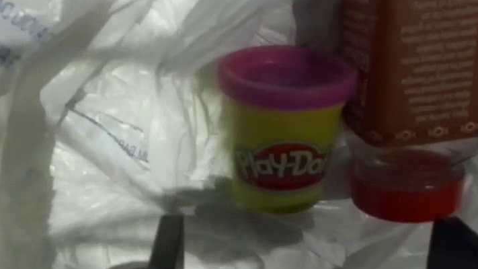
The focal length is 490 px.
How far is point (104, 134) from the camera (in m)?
0.212
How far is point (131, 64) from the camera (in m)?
0.201
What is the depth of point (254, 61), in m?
0.187
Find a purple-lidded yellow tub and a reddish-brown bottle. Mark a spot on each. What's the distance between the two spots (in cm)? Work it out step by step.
Purple-lidded yellow tub: at (282, 132), depth ≈ 17.2 cm
Reddish-brown bottle: at (423, 50), depth ≈ 16.4 cm
Gap in the image plane ≈ 5.3 cm
Depth gap = 17.2 - 16.4 = 0.8 cm
Straight-line distance = sqrt(gap in the image plane^2 + depth gap^2) = sqrt(5.3^2 + 0.8^2) = 5.4 cm
